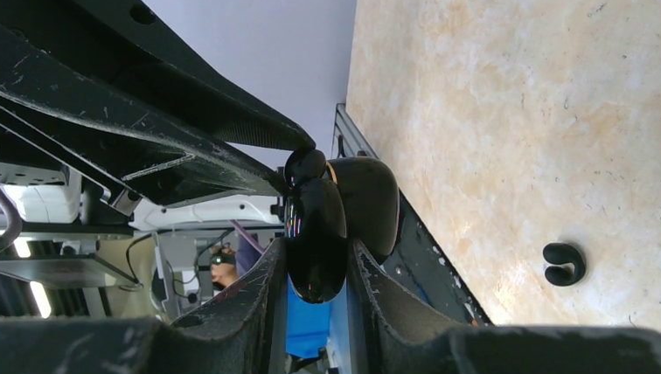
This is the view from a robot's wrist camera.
1. In this picture, how far from the camera is the spot at column 311, row 321, in cm? No need to be exact. Number only.
90
2. Find the depth of the spot at column 403, row 72. [cm] No need to be exact. Number only.
47
3. Depth estimate for the spot at column 390, row 349, please. [cm] No need to be exact. Number only.
6
4. How distant is the spot at column 390, row 349 from the spot at column 403, row 72, in cm? No need to be exact. Number only.
45
5. Does the spot at column 481, row 298 lie beyond 17 centimetres of the camera?
yes
6. nearer the camera? the spot at column 479, row 187 or the spot at column 66, row 96
spot at column 66, row 96
7. Need depth of the spot at column 208, row 310 from the camera. [cm] No need to be exact. Number only.
8
